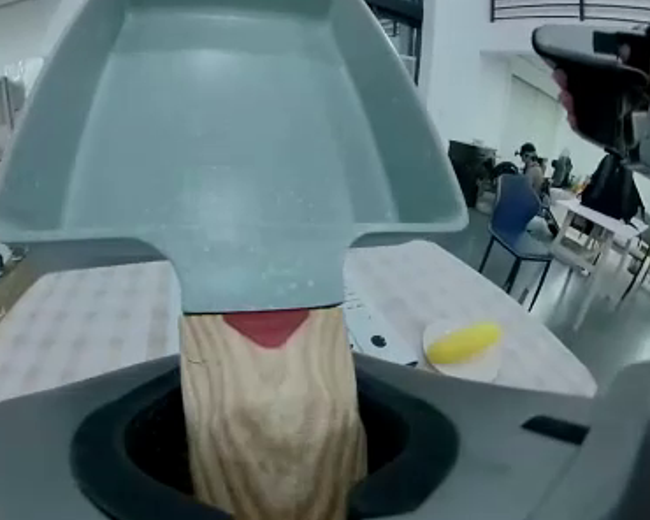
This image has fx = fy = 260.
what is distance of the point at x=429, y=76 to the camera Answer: 3.597 m
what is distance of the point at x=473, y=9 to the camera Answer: 3.330 m
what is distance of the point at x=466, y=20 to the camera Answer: 3.378 m
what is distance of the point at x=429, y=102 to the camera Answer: 3.792 m
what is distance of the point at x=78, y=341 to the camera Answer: 0.366 m
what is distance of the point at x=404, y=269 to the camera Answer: 0.725 m
